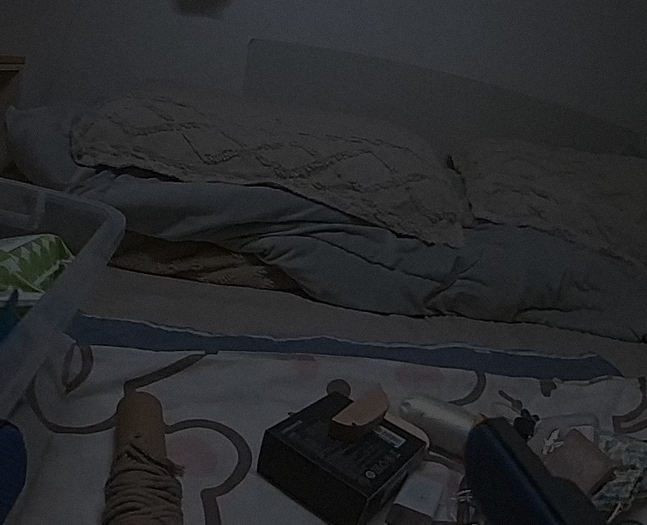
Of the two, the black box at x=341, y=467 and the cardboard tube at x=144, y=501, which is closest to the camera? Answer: Checking the black box at x=341, y=467 against the cardboard tube at x=144, y=501, the one with less depth is the cardboard tube.
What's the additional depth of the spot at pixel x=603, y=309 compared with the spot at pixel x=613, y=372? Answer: Taking the spot at pixel x=613, y=372 as the reference, the spot at pixel x=603, y=309 is farther away by 20.0cm.
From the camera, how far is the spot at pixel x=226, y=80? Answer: The z-distance from the camera to the spot at pixel x=226, y=80 is 117.6cm.
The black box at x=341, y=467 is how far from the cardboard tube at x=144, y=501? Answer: The Euclidean distance from the cardboard tube at x=144, y=501 to the black box at x=341, y=467 measures 14.6cm.
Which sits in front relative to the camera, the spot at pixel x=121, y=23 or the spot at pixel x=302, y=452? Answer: Checking the spot at pixel x=121, y=23 against the spot at pixel x=302, y=452, the one with less depth is the spot at pixel x=302, y=452.
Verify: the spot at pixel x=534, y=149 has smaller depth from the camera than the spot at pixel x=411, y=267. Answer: No.
